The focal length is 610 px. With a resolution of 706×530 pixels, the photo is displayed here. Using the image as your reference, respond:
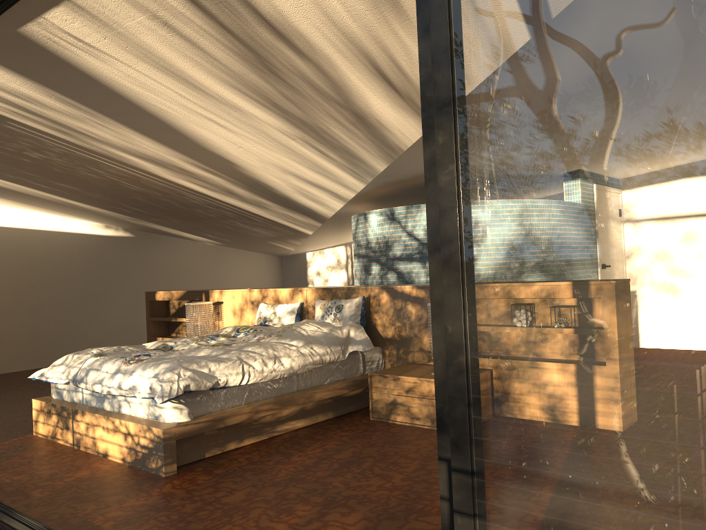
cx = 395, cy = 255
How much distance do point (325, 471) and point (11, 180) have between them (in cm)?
526

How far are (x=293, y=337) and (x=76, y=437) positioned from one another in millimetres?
1602

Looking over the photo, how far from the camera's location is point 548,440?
1172 mm

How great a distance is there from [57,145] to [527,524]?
532 cm

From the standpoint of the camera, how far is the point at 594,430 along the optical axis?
3.66 ft

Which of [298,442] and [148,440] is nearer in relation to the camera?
[148,440]

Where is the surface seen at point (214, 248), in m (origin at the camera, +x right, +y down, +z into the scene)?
(-3.11, -0.13, 10.44)

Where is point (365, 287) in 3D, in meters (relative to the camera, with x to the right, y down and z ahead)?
(-0.27, 0.27, 5.30)

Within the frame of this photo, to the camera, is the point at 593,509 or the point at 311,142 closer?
the point at 593,509

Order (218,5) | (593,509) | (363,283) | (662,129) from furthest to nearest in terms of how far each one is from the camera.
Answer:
(363,283) > (218,5) > (593,509) > (662,129)

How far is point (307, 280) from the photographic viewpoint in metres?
11.2

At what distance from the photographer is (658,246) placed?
1042 millimetres

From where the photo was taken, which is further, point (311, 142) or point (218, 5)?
point (311, 142)

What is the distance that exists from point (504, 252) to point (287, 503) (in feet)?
7.40

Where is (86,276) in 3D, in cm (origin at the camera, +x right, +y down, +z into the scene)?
(-443, 29, 873)

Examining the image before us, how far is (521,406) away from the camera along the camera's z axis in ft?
3.96

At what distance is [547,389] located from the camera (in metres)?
1.17

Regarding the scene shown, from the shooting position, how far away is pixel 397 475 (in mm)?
3307

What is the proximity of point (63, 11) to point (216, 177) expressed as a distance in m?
3.02

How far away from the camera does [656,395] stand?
105 centimetres

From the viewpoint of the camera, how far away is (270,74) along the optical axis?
3607mm

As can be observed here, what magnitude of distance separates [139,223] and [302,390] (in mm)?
5523

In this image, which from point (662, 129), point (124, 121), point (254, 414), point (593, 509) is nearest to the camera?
point (662, 129)
